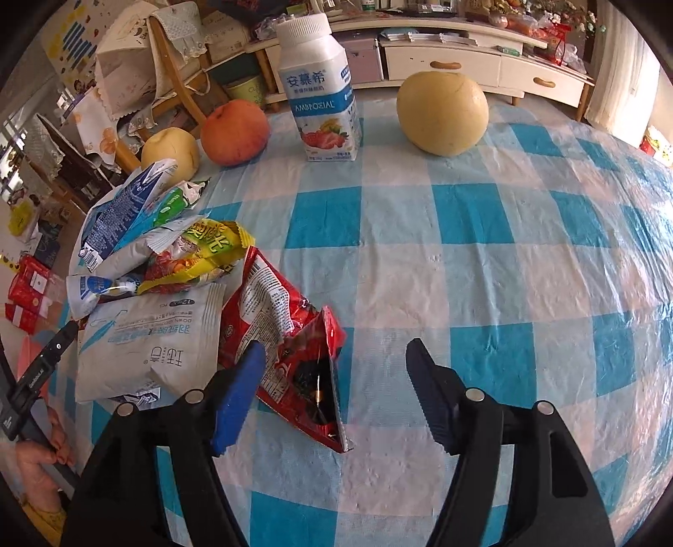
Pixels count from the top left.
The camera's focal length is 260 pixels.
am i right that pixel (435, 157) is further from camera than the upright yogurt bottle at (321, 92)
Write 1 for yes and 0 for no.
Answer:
1
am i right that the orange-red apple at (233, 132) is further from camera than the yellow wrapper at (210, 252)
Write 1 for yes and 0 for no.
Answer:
1
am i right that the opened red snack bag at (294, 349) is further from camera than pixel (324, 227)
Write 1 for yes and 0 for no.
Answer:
0
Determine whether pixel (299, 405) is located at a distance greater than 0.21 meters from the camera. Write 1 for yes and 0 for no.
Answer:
0
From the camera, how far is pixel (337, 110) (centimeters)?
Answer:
17.8 centimeters
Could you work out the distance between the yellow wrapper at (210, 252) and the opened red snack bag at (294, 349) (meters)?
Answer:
0.094 meters
